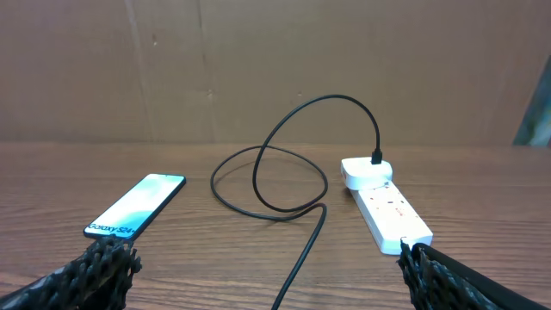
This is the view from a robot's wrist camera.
**From the wrist camera, does the phone located at <129, 215> show up left or right of the gripper?**
Left.

**How far does the hand have to reach forward to get level with the phone located at <129, 215>?**
250 mm.

